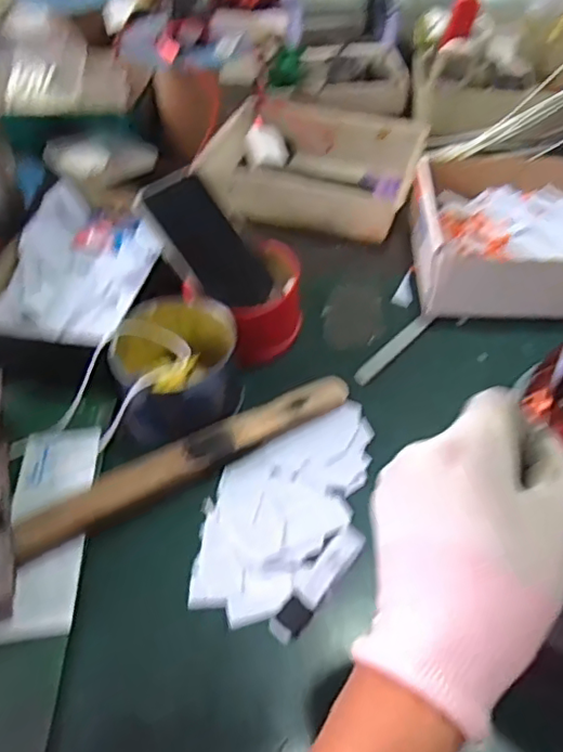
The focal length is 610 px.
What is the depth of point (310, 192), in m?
0.706
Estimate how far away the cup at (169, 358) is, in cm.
51.0
